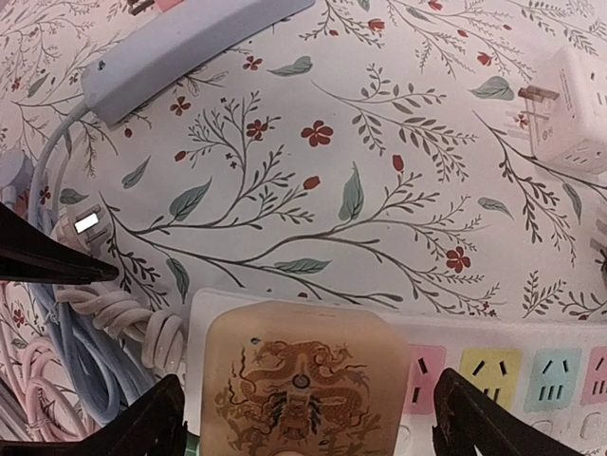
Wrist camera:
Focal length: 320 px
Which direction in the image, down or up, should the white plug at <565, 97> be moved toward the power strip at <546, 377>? down
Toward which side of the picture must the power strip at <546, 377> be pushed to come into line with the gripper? left
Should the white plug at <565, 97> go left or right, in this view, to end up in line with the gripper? left
